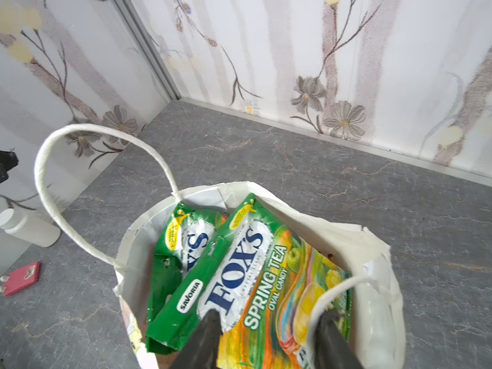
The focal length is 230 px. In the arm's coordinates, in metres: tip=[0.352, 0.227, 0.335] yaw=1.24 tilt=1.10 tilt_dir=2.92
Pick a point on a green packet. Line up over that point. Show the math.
Green packet: at (261, 277)
Where the gripper would land: (303, 353)
Error right in the picture ~ -0.006 m
Error up in the picture ~ 0.026 m
Picture right, in the arm's axes = (cos(yaw), sin(yaw)) = (cos(1.24), sin(1.24)) = (0.325, 0.946)
Picture up, in the arm's axes = (-sin(yaw), cos(yaw)) = (-0.946, 0.325)
Move = error right * picture right + error up * picture up = -0.006 * (0.325, 0.946) + 0.026 * (-0.946, 0.325) = (-0.027, 0.003) m
Target = tip + move = (0.352, 0.227) + (-0.027, 0.003) = (0.325, 0.230) m
Distance to move = sqrt((-0.027)**2 + 0.003**2) = 0.027 m
Already lined up (within 0.02 m)? 0.027 >= 0.02, so no
